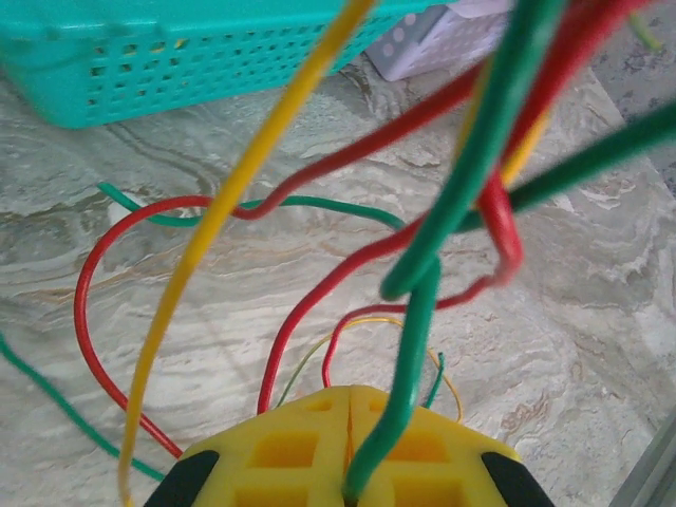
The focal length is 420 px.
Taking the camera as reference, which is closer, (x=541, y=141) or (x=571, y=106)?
(x=541, y=141)

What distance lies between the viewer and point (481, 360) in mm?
275

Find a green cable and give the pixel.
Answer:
(407, 391)

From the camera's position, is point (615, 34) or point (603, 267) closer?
point (603, 267)

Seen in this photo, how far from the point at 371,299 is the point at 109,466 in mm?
154

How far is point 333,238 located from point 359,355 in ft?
0.238

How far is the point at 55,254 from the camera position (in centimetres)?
18.6

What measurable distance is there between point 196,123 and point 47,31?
0.131 metres

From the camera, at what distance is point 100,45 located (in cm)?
14.6

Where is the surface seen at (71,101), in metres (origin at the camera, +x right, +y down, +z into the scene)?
(-0.116, -0.065, 0.175)

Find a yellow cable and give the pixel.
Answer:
[211, 232]

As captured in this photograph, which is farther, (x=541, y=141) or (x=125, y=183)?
(x=541, y=141)

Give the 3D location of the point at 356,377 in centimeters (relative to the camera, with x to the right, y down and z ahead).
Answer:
(0.7, 6.9, 23.1)

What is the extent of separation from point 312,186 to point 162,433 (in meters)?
0.159

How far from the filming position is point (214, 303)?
21.1 cm

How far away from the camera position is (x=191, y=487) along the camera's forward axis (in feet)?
0.180

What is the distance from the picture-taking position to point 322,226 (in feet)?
0.843

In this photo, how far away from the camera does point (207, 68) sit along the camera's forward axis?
199 mm

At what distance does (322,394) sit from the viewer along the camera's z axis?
0.276 ft

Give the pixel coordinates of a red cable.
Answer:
[81, 317]
